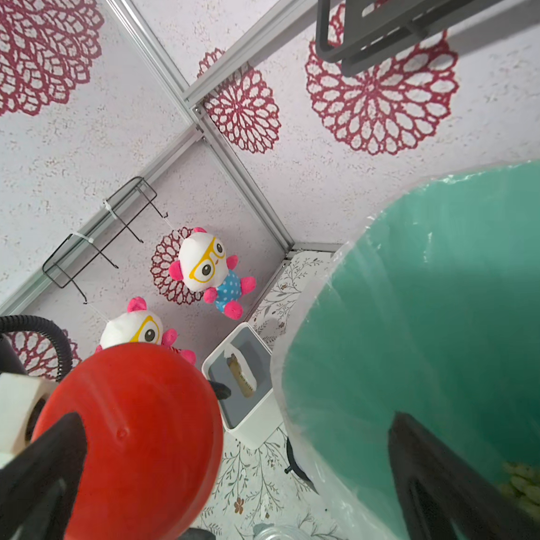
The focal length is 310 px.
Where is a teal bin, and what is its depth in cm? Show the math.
Position in the image: (520, 296)
Edges: (466, 173), (511, 462)
Apparent size = √((511 - 466)² + (462 - 173)²) = 292 px
Physical size ≈ 24.5 cm
Distance = focal length × physical size / apparent size = 310 × 24.5 / 292 = 26.0 cm
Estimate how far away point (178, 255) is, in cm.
67.0
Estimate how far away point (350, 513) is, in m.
0.132
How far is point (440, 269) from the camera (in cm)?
25.6
